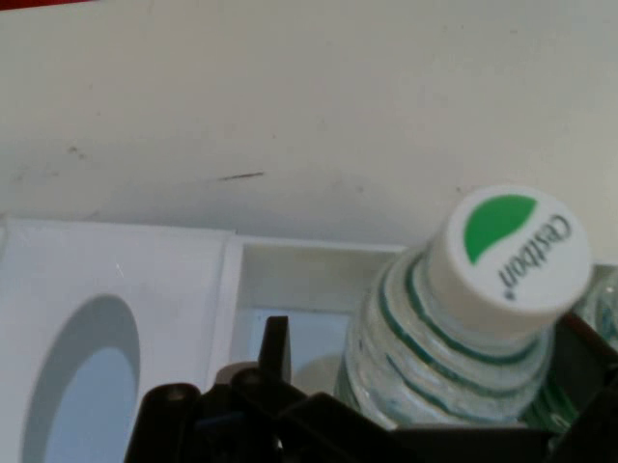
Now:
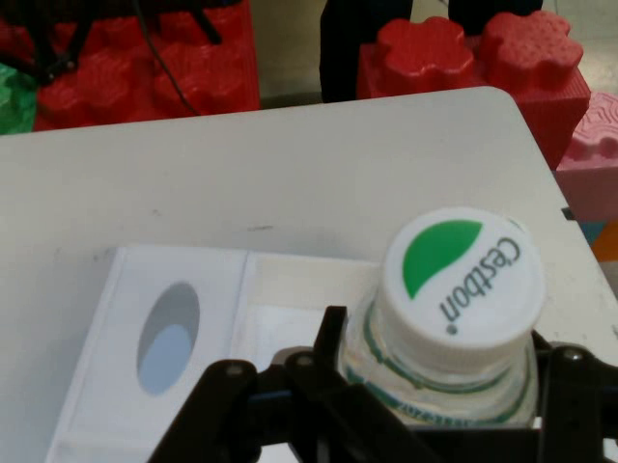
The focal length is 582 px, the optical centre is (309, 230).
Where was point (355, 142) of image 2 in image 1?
[383, 37]
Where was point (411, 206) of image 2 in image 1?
[476, 138]
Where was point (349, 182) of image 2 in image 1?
[377, 101]
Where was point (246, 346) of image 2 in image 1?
hidden
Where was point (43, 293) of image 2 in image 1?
out of view
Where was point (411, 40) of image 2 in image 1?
out of view
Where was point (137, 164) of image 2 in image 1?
[45, 73]
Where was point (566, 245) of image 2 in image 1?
out of view
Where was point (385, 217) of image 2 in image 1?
[437, 155]
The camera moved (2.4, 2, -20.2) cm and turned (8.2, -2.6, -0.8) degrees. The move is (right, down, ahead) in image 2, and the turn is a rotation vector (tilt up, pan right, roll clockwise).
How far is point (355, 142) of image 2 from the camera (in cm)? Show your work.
Same point in image 1: (383, 37)
Lens distortion: small
Corrected for the turn = (383, 37) rotated by (-8.2, 2.6, 0.8) degrees = (409, 126)
Disparity in x = 409 - 355 = 54 px
Pixels from centre = 409 - 309 = 100 px
Depth = (focal length * move right - pixels from centre * move ahead) / disparity = (582 * 2.4 - 100 * (-20.2)) / 54 = (1396.8 - (-2020)) / 54 = 3416.8 / 54 = 63.3 cm
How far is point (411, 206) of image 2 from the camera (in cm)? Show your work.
Same point in image 1: (476, 138)
Lens distortion: small
Corrected for the turn = (476, 138) rotated by (-8.2, 2.6, 0.8) degrees = (504, 224)
Disparity in x = 504 - 411 = 93 px
Pixels from centre = 504 - 309 = 195 px
Depth = (focal length * move right - pixels from centre * move ahead) / disparity = (582 * 2.4 - 195 * (-20.2)) / 93 = (1396.8 - (-3939)) / 93 = 5335.8 / 93 = 57.4 cm
